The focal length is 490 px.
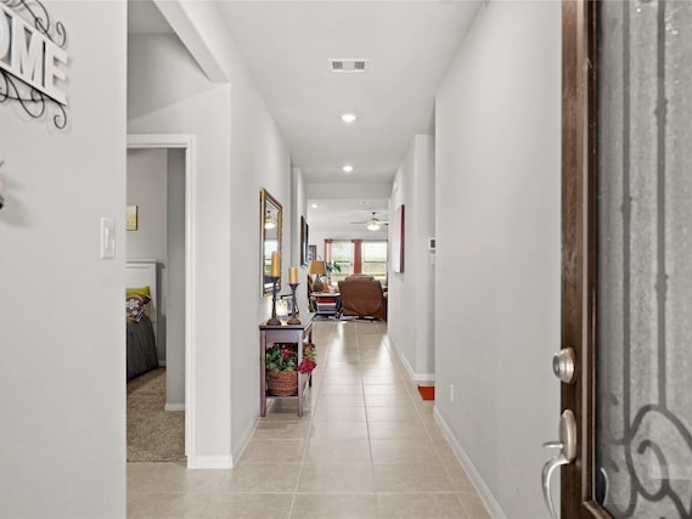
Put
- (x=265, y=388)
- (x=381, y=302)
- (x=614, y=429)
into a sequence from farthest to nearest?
(x=381, y=302) → (x=265, y=388) → (x=614, y=429)

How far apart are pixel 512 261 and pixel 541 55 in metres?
0.82

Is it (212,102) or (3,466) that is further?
(212,102)

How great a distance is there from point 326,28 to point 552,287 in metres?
2.10

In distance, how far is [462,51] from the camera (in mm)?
3079

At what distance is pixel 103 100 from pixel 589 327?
1.39 metres

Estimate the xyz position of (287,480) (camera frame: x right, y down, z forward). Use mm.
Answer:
(-328, 1243, 2775)

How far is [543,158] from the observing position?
5.94ft

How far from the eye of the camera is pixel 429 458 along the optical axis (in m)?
3.07

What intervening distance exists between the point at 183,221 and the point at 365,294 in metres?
6.90

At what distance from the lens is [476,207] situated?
2735mm

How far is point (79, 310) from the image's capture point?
1301 mm

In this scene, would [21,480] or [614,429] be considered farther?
[21,480]

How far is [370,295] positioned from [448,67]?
24.6 feet

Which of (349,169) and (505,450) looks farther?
(349,169)

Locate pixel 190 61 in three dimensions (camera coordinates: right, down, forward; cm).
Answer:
(-94, -119, 297)

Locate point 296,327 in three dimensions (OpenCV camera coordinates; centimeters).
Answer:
(-40, 54, 394)

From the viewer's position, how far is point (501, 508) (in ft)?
7.31

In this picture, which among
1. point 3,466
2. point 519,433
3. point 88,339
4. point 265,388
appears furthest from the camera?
point 265,388

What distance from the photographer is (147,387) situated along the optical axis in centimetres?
471

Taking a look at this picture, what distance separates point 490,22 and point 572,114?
70.8 inches

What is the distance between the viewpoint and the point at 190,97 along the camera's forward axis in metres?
2.97

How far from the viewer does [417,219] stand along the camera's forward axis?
523 centimetres
